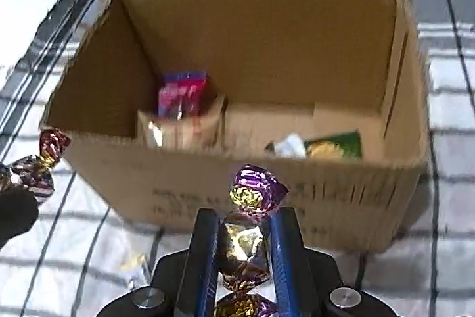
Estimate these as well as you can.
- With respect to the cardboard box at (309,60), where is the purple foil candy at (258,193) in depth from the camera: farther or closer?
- Closer.
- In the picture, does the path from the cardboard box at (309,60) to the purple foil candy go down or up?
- Down.
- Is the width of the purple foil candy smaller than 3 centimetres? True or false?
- True.
